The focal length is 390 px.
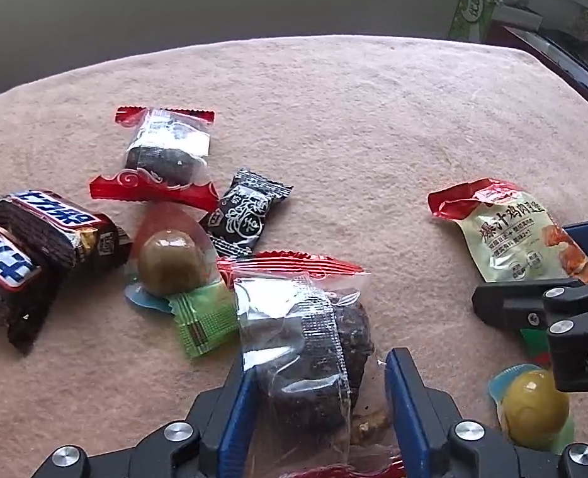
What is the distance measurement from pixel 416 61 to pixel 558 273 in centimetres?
24.1

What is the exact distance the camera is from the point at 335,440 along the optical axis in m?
0.094

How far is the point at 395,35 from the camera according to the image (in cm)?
79.2

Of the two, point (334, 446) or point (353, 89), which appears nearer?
point (334, 446)

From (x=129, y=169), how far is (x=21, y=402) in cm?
9.9

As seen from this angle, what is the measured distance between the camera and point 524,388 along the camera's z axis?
11.2cm

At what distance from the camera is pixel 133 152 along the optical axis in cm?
14.6

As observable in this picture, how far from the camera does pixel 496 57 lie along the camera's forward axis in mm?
359

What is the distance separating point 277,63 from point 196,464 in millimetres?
275

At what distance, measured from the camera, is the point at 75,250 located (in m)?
0.124

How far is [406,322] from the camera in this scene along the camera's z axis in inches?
5.58

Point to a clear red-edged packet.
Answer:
(313, 363)

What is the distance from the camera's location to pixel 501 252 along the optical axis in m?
0.159

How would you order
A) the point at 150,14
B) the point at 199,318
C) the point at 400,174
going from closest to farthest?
the point at 199,318 → the point at 400,174 → the point at 150,14

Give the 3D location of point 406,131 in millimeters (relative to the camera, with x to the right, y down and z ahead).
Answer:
(70, -68, 231)

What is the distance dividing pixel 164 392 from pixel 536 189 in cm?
22.9

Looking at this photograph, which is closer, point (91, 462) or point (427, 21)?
point (91, 462)

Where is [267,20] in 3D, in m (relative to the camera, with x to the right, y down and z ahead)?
(-0.059, -0.433, 0.682)
